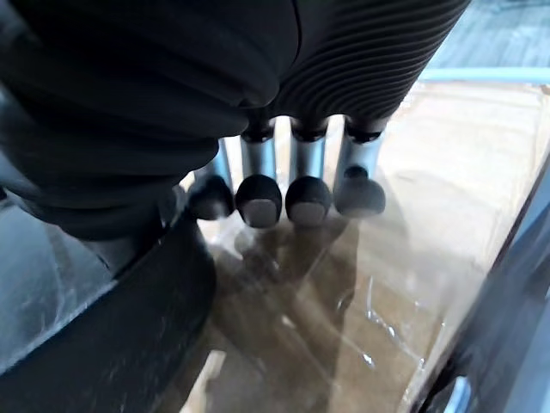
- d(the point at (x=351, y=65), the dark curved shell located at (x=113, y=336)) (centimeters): 10.1
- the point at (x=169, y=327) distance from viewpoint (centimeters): 9.7
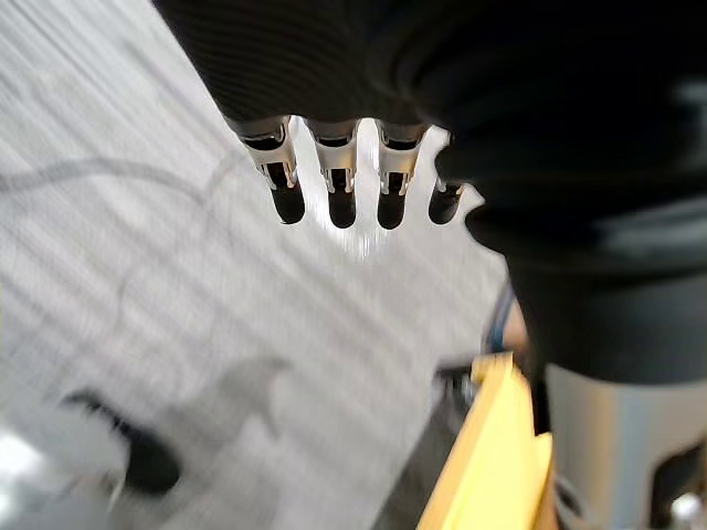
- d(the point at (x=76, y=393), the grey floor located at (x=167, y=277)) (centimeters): 18.6
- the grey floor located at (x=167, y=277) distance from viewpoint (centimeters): 52.0
